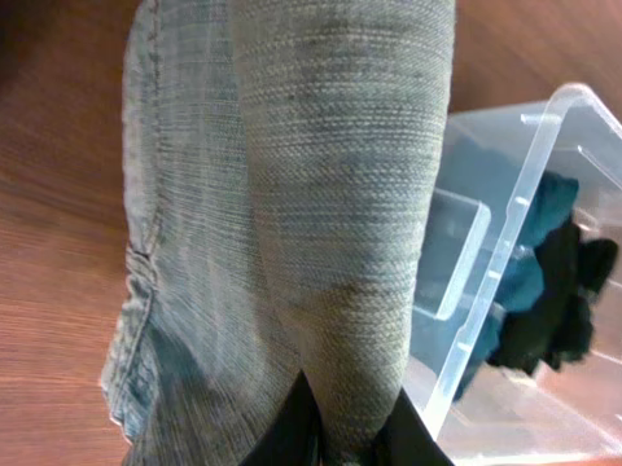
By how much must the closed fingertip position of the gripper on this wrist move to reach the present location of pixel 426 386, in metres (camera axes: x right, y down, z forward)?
(0.067, 0.066, 0.173)

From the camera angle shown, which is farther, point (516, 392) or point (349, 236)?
point (516, 392)

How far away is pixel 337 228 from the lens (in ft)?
0.265

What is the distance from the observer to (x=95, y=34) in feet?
0.836

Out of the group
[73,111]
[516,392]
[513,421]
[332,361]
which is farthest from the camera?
[516,392]

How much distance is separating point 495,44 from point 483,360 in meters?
0.303

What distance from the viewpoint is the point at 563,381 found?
52.8 centimetres

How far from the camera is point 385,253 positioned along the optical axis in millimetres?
79

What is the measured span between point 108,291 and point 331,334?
0.828 ft

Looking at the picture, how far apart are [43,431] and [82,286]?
3.99 inches

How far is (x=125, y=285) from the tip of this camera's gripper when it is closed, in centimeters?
23.9

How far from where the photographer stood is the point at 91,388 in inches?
11.78

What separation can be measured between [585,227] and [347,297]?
533mm

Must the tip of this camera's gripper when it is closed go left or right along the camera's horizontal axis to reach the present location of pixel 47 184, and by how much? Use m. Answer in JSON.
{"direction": "left", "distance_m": 0.162}

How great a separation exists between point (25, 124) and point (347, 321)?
0.252m

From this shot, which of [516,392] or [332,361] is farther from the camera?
[516,392]

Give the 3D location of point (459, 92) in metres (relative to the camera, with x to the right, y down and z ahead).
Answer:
(0.140, -0.132, 0.384)

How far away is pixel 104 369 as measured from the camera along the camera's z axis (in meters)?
0.297

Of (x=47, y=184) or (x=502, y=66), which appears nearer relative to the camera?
(x=47, y=184)

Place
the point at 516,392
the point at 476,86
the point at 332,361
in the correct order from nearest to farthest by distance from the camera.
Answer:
the point at 332,361 → the point at 476,86 → the point at 516,392

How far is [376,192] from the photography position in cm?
7.9

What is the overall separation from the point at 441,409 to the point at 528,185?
0.153 meters

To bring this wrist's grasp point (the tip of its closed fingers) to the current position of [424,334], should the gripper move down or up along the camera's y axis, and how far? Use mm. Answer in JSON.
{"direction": "down", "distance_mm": 38}

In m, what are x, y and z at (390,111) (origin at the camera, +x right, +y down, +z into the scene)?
(0.015, -0.023, 0.080)

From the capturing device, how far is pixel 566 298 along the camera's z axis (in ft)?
1.414

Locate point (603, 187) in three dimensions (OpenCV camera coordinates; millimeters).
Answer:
(288, -45, 386)

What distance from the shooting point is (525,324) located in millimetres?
402
